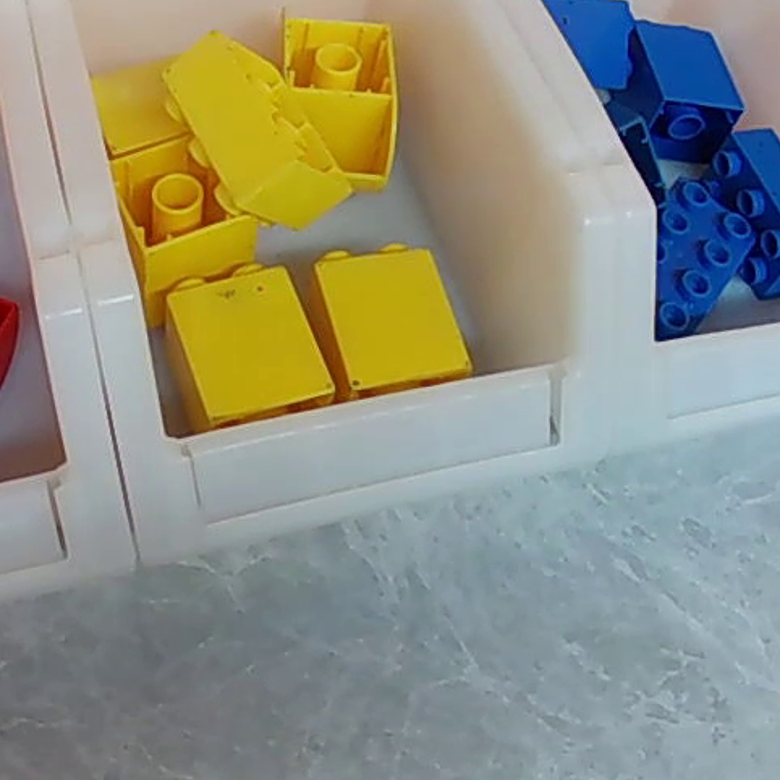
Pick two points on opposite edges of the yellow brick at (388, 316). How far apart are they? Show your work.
Actual span: about 3.5 cm
Edges: (318, 334), (448, 302)
Span in the image = sqrt((448 - 318)^2 + (334 - 302)^2) = 134 px
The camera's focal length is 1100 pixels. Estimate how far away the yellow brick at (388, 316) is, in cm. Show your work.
Depth = focal length * actual span / span in the image = 1100 * 3.5 / 134 = 28.7 cm
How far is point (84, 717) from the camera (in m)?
0.264
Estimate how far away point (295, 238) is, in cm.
31.3
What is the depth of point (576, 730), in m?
0.275
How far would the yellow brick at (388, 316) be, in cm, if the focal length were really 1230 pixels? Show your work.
Depth = focal length * actual span / span in the image = 1230 * 3.5 / 134 = 32.1 cm
